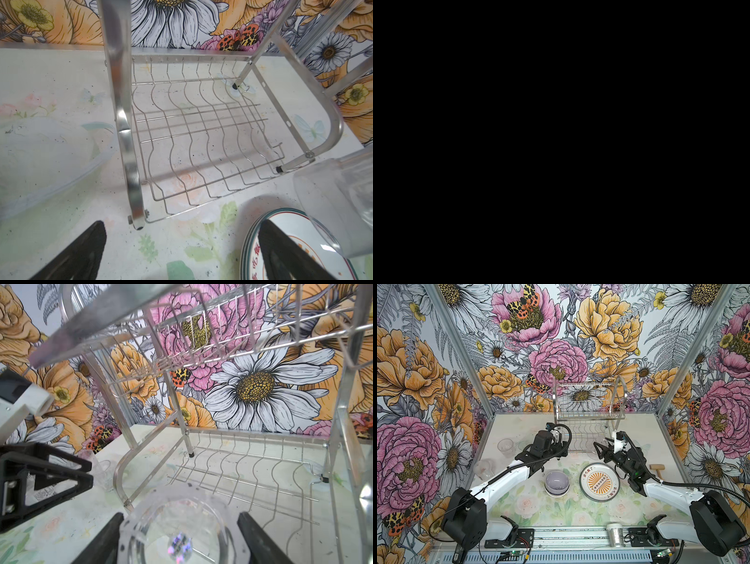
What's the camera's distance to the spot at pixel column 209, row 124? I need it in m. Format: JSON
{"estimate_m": 0.370}
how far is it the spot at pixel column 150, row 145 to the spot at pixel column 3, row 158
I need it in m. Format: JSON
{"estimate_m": 0.214}
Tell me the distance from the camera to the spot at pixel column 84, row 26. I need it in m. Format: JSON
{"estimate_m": 0.363}
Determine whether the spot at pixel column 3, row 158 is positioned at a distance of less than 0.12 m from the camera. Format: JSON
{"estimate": false}
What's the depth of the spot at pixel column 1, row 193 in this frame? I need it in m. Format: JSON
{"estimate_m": 0.219}
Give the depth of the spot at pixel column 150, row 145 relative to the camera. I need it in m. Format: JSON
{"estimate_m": 0.309}
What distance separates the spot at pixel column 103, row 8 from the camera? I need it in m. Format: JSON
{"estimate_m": 0.064}
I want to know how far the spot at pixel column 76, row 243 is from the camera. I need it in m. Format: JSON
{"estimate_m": 0.076}
